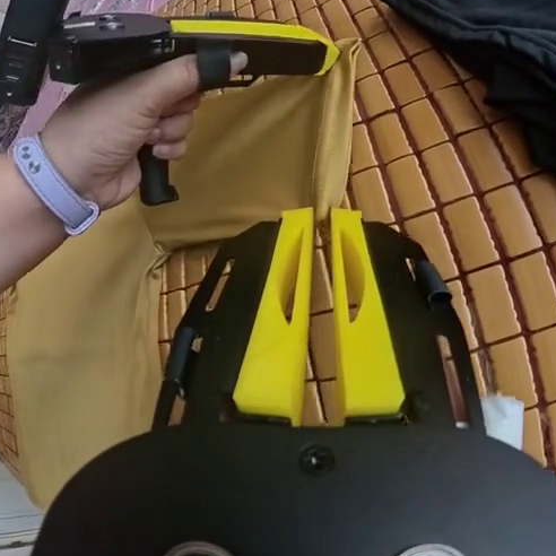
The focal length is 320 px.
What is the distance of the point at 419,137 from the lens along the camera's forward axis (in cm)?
17.6

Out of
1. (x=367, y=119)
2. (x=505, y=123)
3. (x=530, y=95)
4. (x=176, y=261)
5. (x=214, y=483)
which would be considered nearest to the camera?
(x=214, y=483)

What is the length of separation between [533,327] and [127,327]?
33.0cm

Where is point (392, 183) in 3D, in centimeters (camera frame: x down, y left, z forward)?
(-5.8, -7.2, 18.3)

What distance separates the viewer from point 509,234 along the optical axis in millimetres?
143

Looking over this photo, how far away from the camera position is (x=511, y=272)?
14.2 centimetres

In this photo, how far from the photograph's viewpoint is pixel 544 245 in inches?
5.21

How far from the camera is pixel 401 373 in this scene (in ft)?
0.215

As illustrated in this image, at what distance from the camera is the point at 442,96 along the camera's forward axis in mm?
168

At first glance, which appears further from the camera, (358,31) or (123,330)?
(123,330)

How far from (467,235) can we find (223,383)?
0.501 feet

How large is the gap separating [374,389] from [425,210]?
14.0 centimetres

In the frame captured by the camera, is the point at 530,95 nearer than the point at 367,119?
Yes

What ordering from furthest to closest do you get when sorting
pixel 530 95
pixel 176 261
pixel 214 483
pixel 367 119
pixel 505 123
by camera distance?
pixel 176 261 → pixel 367 119 → pixel 505 123 → pixel 530 95 → pixel 214 483

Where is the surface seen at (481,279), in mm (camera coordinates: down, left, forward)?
(5, -110, 151)

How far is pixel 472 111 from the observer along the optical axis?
0.515ft

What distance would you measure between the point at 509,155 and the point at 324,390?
0.594 feet

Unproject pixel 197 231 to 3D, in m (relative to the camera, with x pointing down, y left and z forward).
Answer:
(-0.036, 0.066, 0.250)

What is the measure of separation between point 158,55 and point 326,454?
16.2cm

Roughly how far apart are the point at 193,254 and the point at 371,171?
15.7cm

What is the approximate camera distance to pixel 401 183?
179 millimetres

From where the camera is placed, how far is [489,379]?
0.471 feet

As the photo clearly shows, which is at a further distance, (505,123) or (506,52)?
(505,123)
